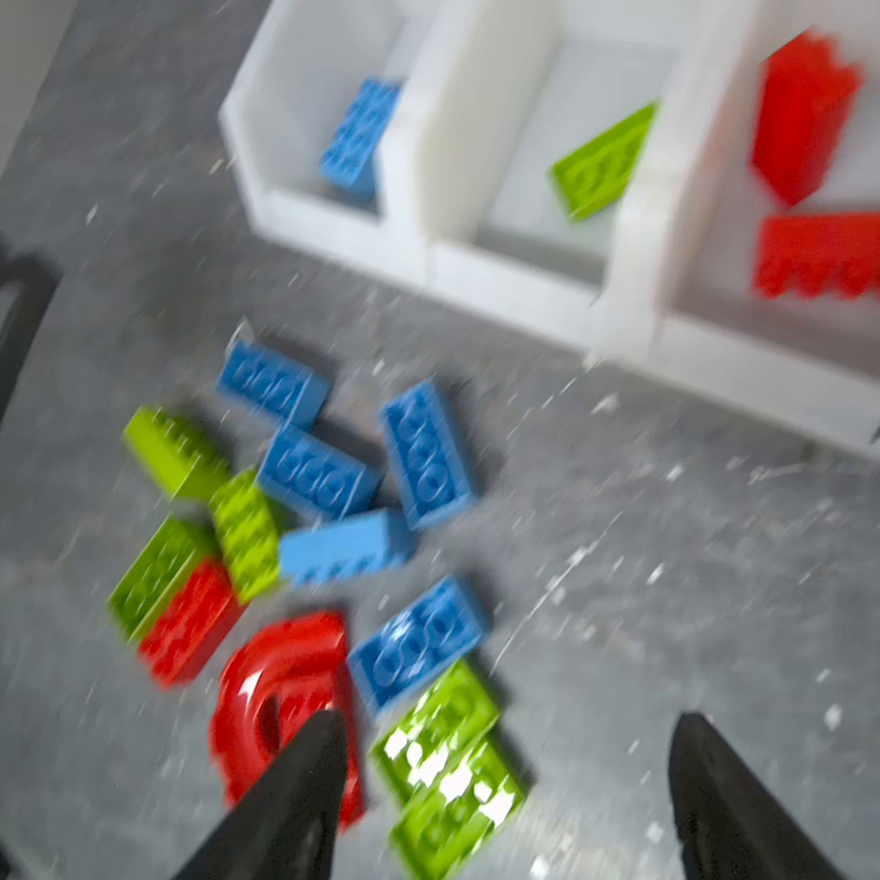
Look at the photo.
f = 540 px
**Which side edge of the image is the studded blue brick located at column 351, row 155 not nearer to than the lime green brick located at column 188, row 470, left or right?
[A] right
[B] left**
B

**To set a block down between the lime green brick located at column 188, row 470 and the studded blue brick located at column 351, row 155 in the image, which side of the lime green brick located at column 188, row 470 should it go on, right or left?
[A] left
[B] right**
B

